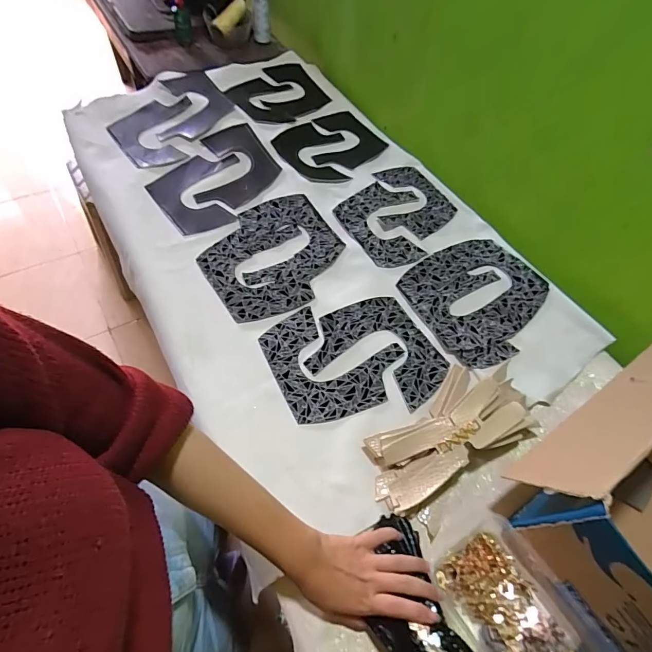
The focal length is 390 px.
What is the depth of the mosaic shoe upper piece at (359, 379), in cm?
58.3
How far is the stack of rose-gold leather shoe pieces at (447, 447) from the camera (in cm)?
51.4
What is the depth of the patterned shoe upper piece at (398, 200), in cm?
74.6
